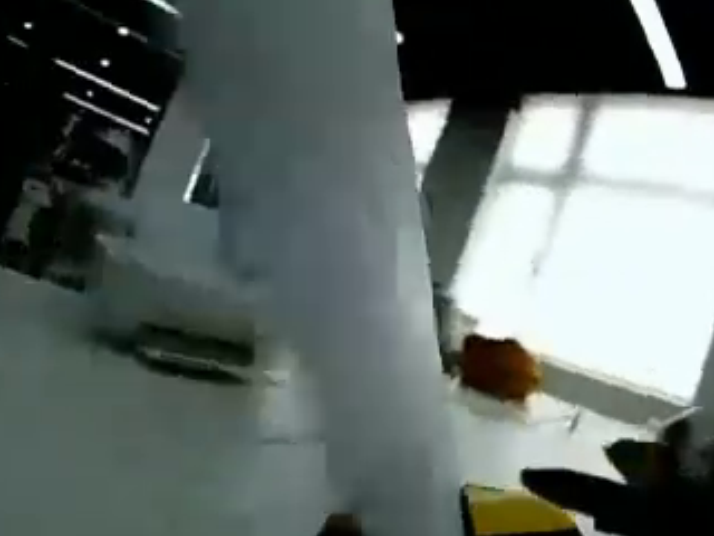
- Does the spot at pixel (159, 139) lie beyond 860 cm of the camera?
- no
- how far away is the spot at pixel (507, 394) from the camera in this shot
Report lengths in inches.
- Around 64.7 in.
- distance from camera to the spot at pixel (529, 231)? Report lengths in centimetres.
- 283.2 cm.
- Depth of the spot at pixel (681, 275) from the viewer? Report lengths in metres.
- I'd estimate 2.048 m.
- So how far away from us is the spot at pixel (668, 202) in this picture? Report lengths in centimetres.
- Somewhere near 219.9 cm.
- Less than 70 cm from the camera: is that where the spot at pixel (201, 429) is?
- yes
